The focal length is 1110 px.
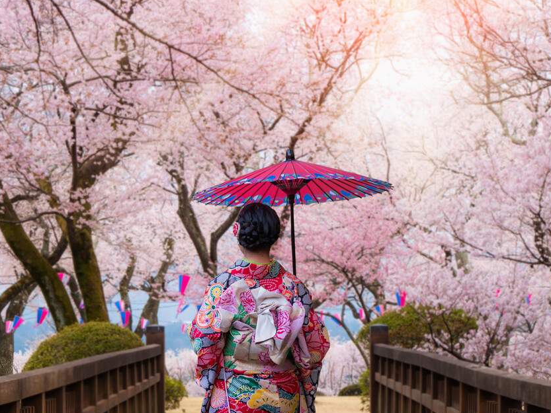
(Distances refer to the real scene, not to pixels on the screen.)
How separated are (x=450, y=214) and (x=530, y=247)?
5960 millimetres

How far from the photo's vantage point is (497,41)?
52.5ft

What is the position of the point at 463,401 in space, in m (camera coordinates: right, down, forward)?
(1.22, 1.26, 7.16)

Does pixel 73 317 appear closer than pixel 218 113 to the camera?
Yes

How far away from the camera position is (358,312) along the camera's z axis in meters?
25.3

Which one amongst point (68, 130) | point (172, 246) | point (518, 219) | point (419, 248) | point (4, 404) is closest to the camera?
point (4, 404)

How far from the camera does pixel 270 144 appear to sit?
21.2m

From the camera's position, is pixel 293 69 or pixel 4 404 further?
pixel 293 69

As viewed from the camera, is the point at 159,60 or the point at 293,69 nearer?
the point at 159,60

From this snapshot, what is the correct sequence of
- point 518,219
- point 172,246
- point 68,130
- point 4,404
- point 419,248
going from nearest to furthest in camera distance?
point 4,404
point 518,219
point 68,130
point 419,248
point 172,246

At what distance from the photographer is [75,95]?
18.1m

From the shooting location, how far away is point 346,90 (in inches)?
913

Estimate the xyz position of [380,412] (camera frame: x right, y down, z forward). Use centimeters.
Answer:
(124, 242, 1301)

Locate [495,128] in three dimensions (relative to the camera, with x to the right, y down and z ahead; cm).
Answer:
(519, -184, 2642)

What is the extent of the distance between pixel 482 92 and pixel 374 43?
3487mm

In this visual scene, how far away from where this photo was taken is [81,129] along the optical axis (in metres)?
18.5

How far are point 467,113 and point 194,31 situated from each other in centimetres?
1020

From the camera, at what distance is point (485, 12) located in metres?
17.4

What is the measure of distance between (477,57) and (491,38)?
0.44 meters

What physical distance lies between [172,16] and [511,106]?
9.12 m

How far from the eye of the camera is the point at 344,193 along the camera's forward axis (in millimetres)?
8136

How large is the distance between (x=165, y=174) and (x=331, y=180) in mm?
18435

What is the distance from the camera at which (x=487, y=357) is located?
56.3 ft
